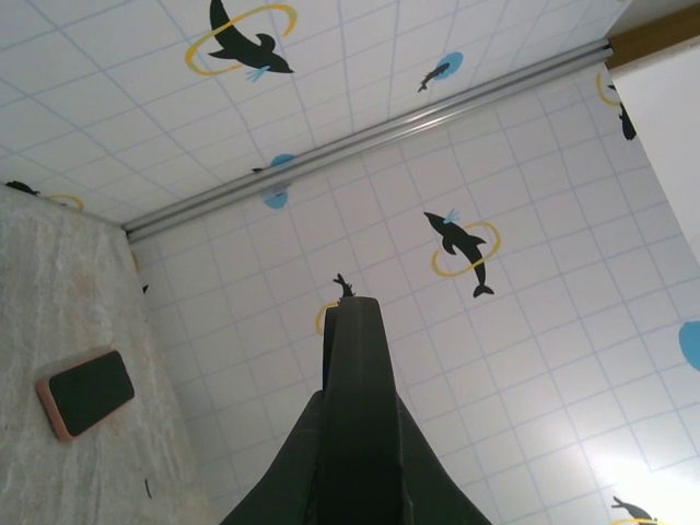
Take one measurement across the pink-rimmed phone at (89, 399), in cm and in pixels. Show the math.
True size ≈ 7.1 cm
Edges: (75, 365), (99, 421)
Apparent size = √((99 − 75)² + (421 − 365)²) = 61 px
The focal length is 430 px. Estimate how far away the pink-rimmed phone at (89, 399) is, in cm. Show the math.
Depth = focal length × true size ÷ apparent size = 430 × 7.1 ÷ 61 = 50.0 cm
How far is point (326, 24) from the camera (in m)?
0.482
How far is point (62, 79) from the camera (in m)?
0.415
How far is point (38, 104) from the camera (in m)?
0.434
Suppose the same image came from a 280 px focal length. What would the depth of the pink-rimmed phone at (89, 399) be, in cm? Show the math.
Depth = focal length × true size ÷ apparent size = 280 × 7.1 ÷ 61 = 32.6 cm
